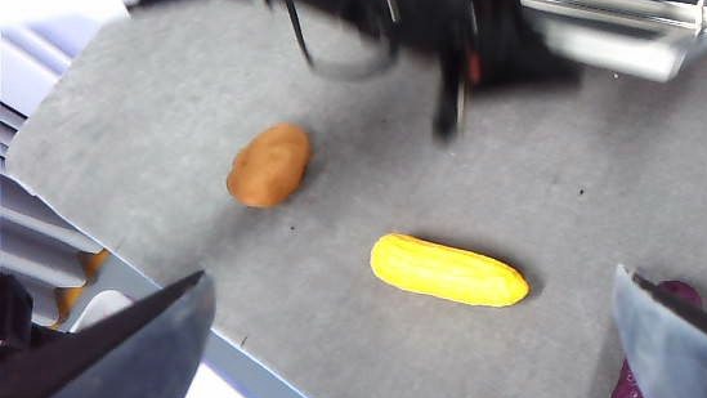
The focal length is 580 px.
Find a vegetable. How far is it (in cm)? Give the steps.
Location: (416, 264)
Endpoints: (371, 253), (527, 293)
Apparent span = √((527 − 371)² + (293 − 253)²) = 161 px
Real span ≈ 13.2 cm
Distance from the camera = focal length × real span ÷ apparent span = 580 × 13.2 ÷ 161 = 47.6 cm
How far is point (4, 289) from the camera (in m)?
0.536
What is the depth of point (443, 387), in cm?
45.4
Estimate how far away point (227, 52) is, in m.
0.745
